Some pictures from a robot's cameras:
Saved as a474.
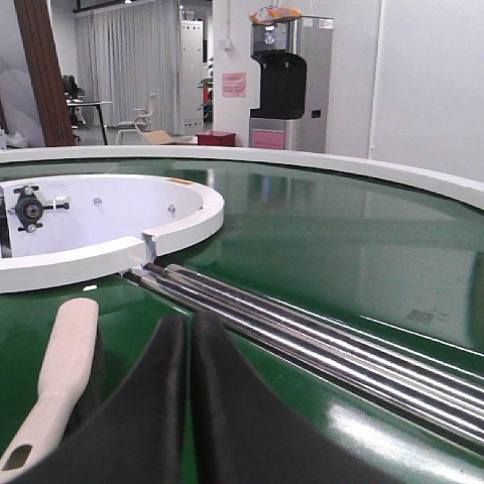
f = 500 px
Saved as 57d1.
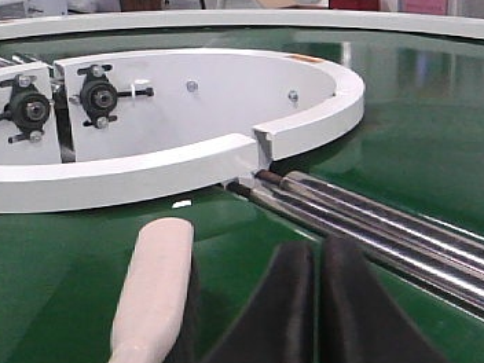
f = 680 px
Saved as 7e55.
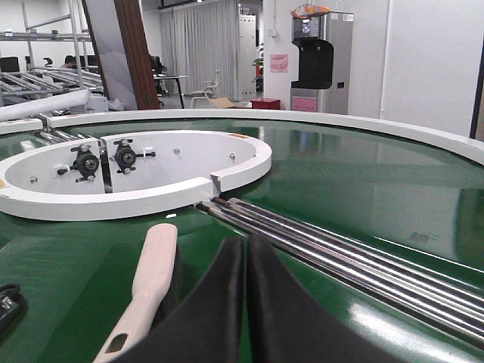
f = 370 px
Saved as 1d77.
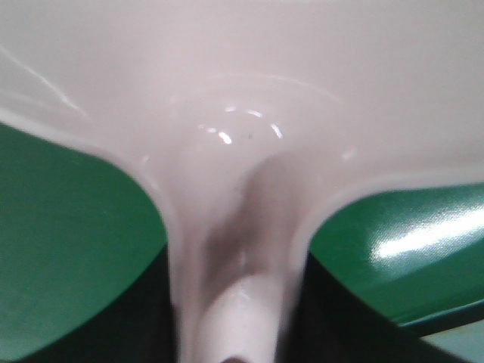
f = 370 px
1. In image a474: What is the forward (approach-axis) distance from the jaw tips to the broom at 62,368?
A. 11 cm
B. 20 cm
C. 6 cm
B
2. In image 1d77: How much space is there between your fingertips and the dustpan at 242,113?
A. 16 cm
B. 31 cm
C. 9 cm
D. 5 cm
D
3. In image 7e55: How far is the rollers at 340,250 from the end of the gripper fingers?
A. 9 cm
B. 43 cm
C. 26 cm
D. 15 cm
B
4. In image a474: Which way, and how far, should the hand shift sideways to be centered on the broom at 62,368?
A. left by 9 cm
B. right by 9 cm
A
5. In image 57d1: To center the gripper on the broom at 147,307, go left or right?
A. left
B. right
A
